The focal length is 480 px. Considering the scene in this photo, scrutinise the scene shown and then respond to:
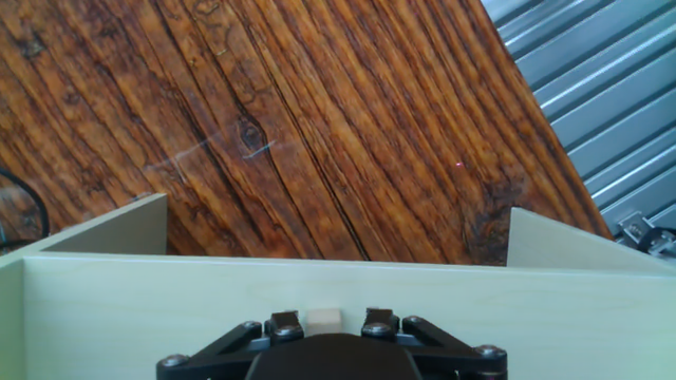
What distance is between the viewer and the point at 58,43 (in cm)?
48.9

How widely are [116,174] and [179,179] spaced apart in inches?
2.53

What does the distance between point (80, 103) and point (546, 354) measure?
483 mm

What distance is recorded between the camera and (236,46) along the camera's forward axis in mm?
501

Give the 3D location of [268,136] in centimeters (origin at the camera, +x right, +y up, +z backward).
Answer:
(-7.8, 5.3, -51.4)

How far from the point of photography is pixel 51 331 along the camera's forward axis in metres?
0.262

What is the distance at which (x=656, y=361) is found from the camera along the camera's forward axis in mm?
285

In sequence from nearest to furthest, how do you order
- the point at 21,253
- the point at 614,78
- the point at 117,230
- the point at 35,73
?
1. the point at 21,253
2. the point at 117,230
3. the point at 35,73
4. the point at 614,78

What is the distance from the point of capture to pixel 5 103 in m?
0.493

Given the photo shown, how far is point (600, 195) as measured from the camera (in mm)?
547

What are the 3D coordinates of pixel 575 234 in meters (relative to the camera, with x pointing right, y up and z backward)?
(0.199, -0.042, -0.407)

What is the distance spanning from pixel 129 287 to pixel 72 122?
31.4 centimetres

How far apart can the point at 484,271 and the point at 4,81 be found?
0.504 m

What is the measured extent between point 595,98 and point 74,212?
580 mm

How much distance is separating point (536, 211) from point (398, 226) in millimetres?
157

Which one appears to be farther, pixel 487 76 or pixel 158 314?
pixel 487 76

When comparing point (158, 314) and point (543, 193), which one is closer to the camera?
point (158, 314)

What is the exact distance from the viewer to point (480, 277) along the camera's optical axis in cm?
27.2

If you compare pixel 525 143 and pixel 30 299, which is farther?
pixel 525 143

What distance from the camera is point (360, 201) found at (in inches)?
20.76

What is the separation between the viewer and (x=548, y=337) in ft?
0.917

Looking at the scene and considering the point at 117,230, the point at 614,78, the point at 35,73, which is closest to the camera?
the point at 117,230

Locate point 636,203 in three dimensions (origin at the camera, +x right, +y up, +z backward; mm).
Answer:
(339, -20, -550)
